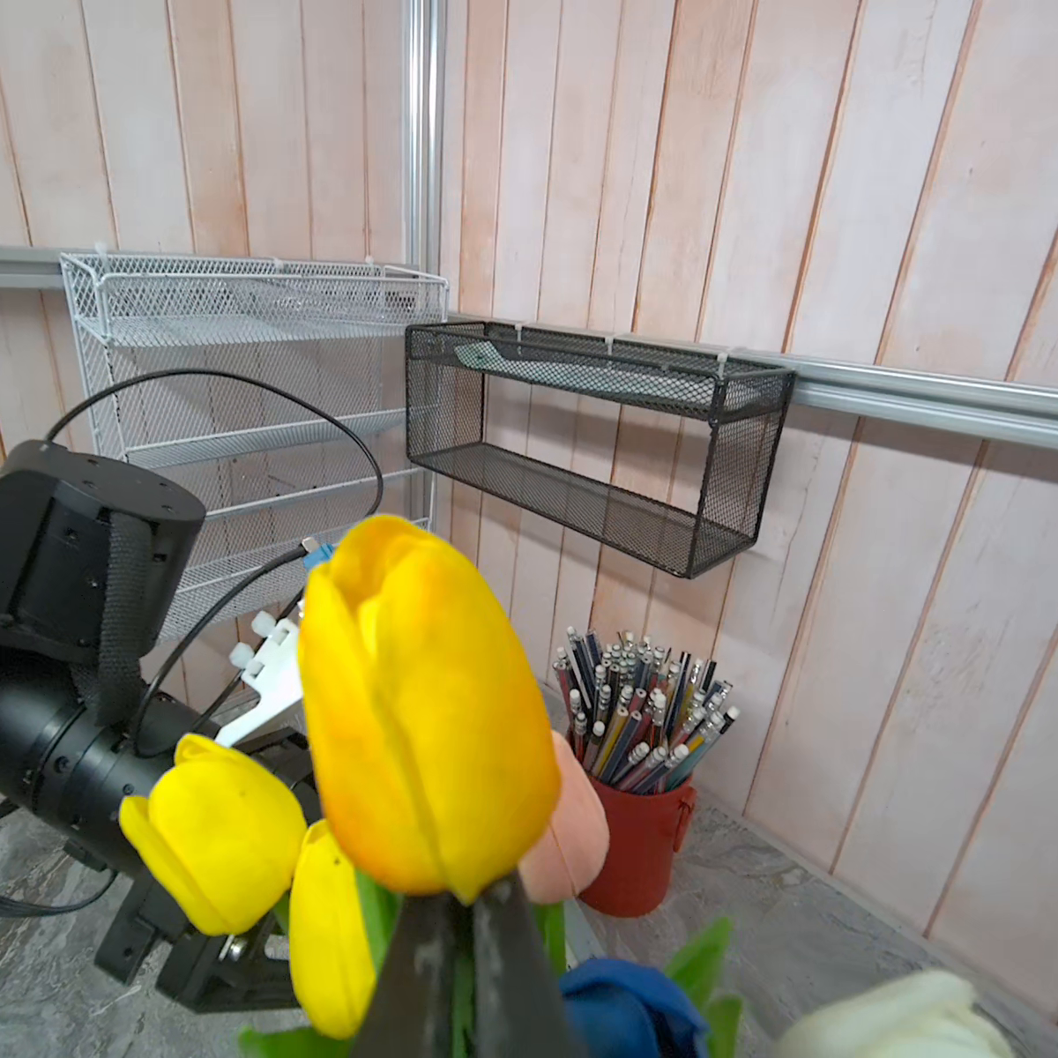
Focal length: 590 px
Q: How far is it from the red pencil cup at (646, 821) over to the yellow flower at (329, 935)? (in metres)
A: Approximately 0.349 m
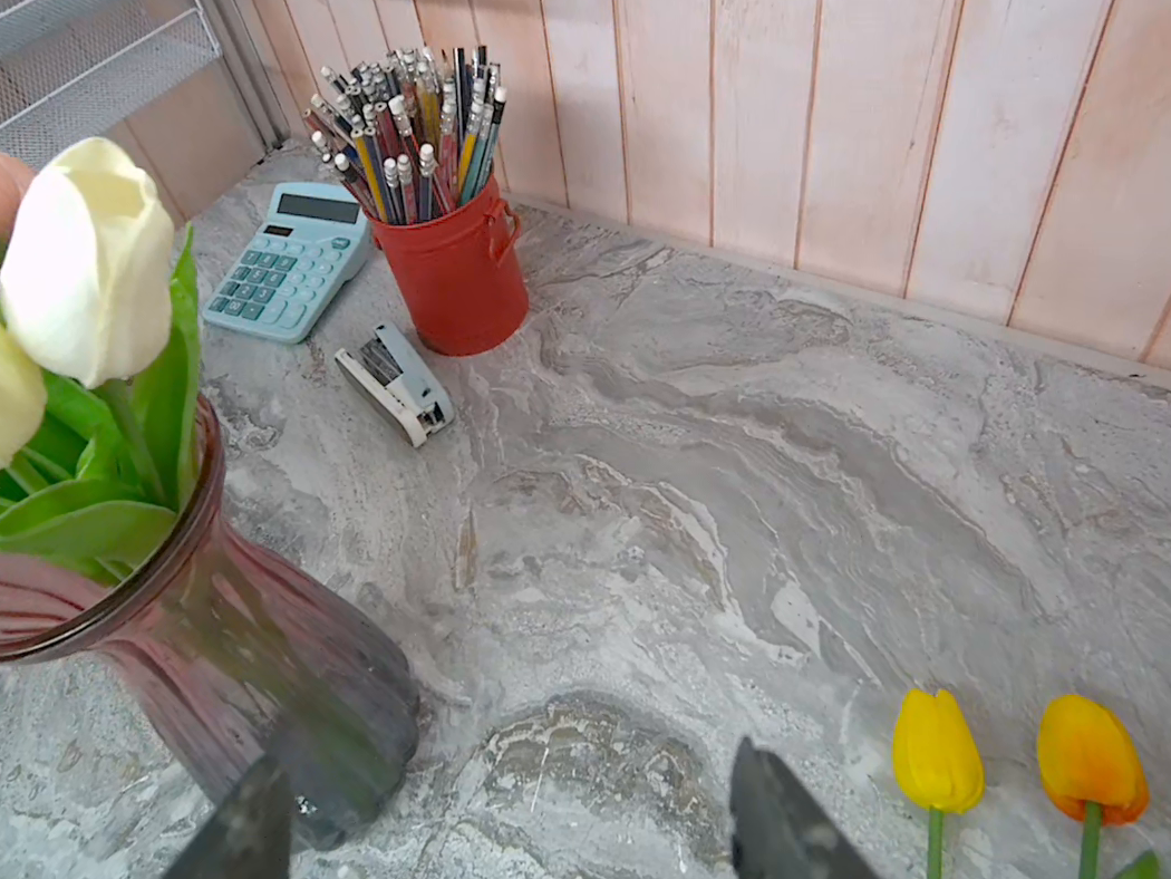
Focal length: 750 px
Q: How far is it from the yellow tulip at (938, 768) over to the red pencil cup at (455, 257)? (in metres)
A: Approximately 0.368 m
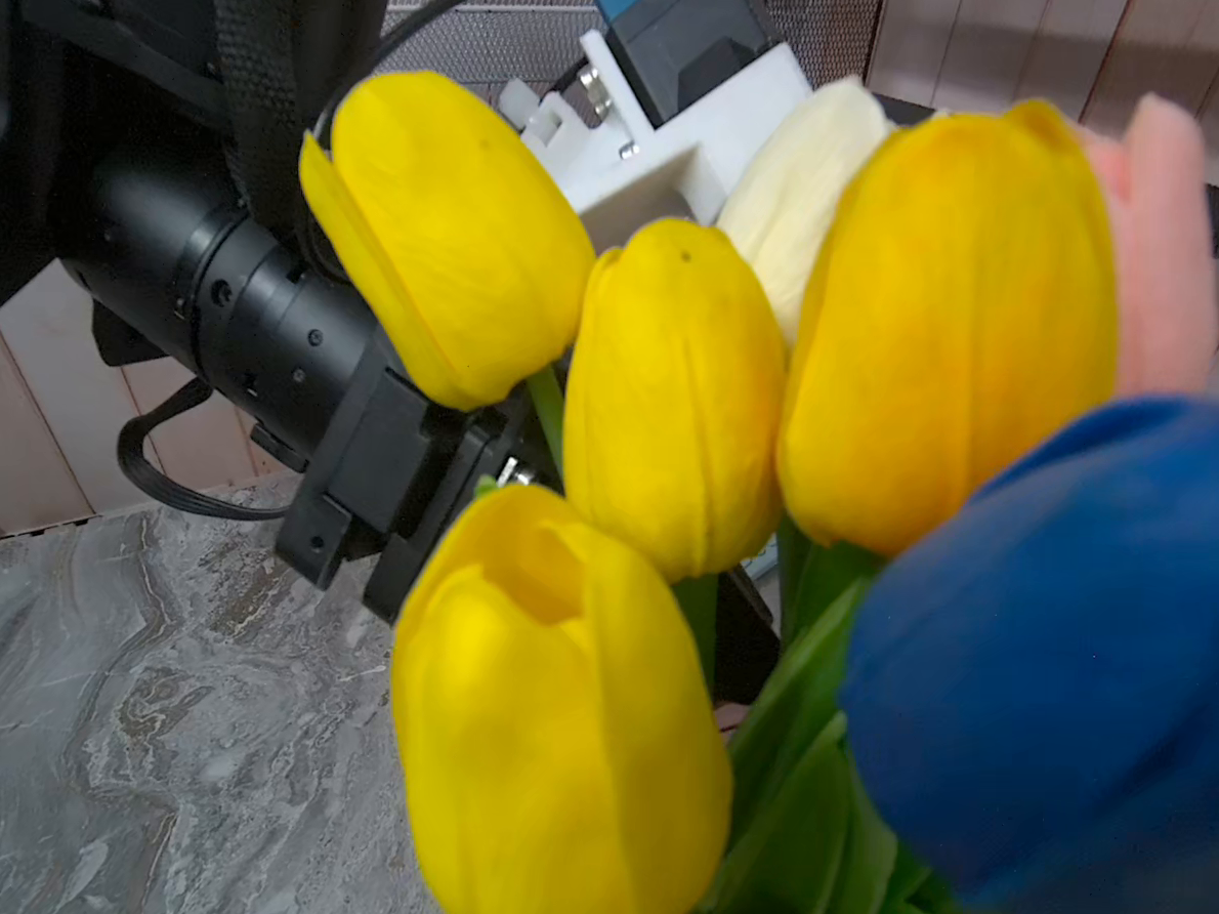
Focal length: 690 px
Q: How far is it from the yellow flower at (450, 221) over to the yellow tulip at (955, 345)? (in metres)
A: Approximately 0.066 m
